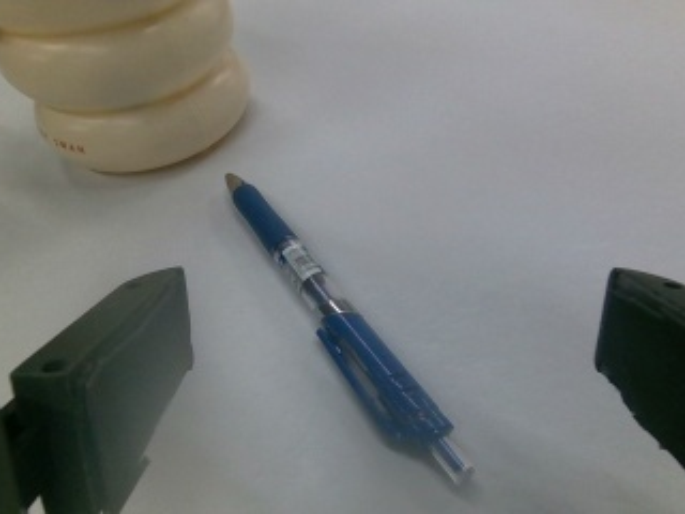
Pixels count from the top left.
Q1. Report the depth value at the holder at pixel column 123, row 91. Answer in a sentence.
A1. That's 18.6 cm.

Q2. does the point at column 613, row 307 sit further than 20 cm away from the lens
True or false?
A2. False.

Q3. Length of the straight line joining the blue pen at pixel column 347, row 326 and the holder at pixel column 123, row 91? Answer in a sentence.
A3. That's roughly 13.2 cm.

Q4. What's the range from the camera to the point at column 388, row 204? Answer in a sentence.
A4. I'd estimate 19.0 cm.

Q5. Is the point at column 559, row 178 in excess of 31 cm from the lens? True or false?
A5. False.

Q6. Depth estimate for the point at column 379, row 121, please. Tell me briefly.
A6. Approximately 23.2 cm.

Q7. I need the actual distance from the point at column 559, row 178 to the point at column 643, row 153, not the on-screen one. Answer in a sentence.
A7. That's roughly 4.2 cm.

